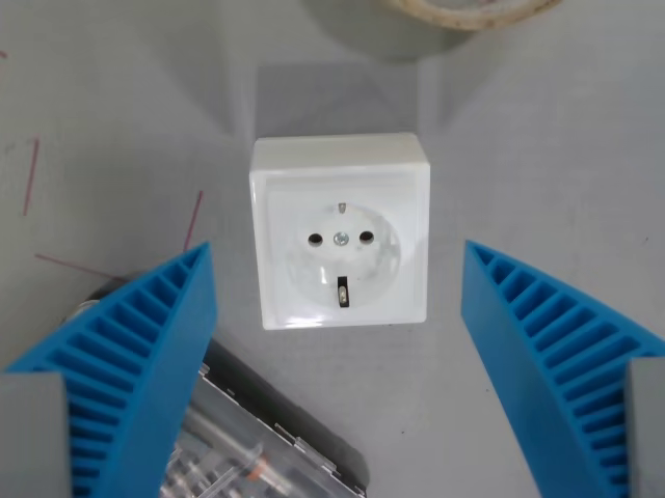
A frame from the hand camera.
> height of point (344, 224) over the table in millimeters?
It's 34 millimetres up.
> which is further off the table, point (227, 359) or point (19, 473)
It's point (19, 473).
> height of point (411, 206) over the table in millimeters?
Its height is 49 millimetres.
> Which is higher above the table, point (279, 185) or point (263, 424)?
It's point (279, 185).
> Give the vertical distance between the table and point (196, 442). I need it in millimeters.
Its height is 19 millimetres.
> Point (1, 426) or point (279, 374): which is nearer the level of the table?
It's point (279, 374).
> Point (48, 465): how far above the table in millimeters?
Its height is 181 millimetres.
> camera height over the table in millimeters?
It's 247 millimetres up.
